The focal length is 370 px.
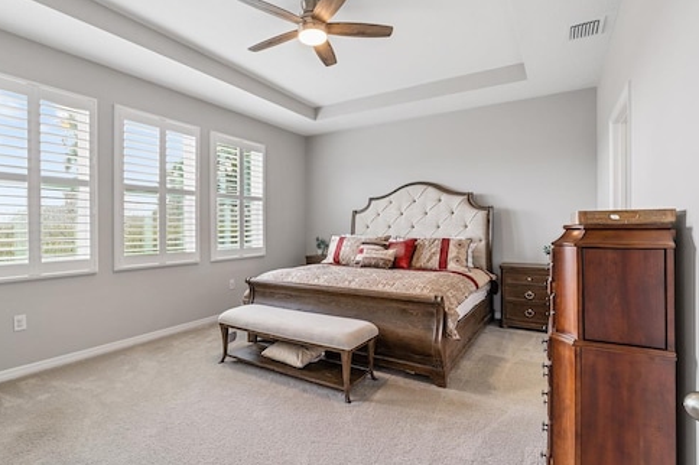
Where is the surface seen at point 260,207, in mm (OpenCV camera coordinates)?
(-1274, -368, 5298)

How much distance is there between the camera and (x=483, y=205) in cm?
477

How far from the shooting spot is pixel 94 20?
2.72 meters

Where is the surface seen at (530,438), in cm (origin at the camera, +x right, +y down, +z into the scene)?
(101, 115, 215)

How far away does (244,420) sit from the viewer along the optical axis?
2289 mm

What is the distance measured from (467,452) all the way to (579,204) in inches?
132

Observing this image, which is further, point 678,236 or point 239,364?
point 239,364

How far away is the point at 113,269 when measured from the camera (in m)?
3.52

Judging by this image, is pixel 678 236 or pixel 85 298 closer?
pixel 678 236

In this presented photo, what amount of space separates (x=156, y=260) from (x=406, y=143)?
351cm

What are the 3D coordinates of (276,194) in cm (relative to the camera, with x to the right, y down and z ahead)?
(-110, -58, 559)

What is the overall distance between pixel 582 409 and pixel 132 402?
2.61 metres

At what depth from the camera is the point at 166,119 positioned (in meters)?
3.97

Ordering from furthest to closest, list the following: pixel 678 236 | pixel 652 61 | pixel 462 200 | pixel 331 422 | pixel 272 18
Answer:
pixel 462 200
pixel 272 18
pixel 331 422
pixel 652 61
pixel 678 236

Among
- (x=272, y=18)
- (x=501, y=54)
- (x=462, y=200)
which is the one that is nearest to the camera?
(x=272, y=18)

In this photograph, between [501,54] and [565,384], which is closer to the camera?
[565,384]

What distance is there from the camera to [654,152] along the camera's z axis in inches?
71.8

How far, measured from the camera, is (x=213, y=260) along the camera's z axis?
4554mm

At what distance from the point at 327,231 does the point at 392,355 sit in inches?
127

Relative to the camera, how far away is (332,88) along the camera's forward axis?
14.8 feet

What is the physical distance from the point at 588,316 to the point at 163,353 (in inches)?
133

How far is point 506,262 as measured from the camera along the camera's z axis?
460cm

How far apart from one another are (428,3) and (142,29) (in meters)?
2.33
